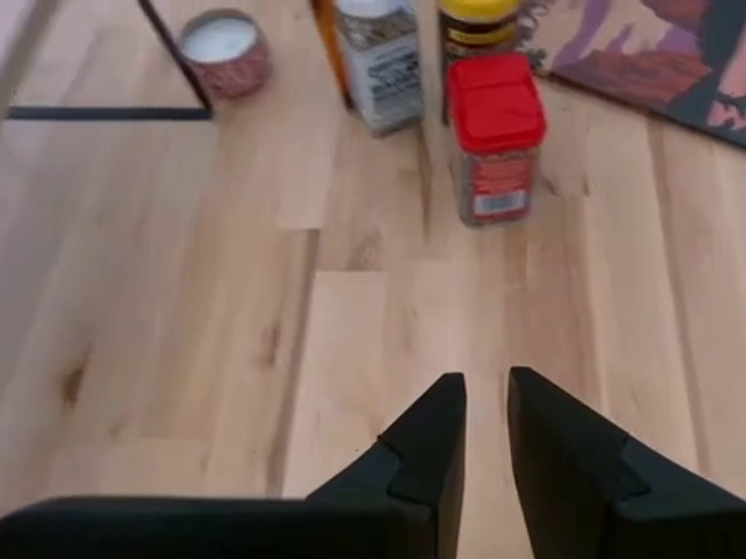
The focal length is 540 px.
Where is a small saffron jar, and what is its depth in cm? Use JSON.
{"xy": [498, 110], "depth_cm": 28.6}
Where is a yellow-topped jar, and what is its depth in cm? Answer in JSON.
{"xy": [488, 34], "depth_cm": 30.6}
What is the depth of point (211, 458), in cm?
29.6
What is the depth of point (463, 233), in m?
0.351
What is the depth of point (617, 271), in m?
0.335
